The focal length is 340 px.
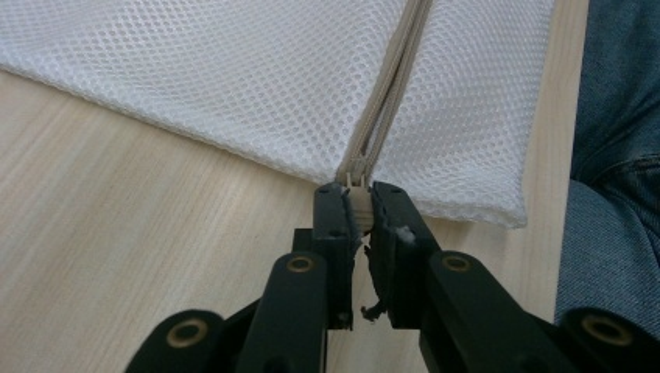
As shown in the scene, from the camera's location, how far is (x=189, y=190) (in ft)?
0.458

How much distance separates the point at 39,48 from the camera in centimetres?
15.4

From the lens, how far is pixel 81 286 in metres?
0.123

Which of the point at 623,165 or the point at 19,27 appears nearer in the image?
the point at 19,27

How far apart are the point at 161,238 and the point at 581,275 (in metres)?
0.234

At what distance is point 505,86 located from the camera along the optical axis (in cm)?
14.7

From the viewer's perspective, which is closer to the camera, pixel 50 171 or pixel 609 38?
pixel 50 171

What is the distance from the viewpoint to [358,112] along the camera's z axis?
132 millimetres

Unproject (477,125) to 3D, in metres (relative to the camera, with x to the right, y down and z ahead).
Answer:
(0.060, -0.025, 0.138)

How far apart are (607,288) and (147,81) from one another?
0.279 metres

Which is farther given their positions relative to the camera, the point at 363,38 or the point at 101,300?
the point at 363,38

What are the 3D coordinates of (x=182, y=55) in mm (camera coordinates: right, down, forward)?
(-71, -63, 161)

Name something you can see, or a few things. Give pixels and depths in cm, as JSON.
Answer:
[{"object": "zipper", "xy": [394, 86], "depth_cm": 13.4}]

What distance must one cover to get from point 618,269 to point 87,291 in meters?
0.280

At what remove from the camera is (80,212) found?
0.132 meters

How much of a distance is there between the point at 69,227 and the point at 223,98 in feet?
0.259

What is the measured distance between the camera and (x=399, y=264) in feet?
0.251

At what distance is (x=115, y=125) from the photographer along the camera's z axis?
0.147 metres
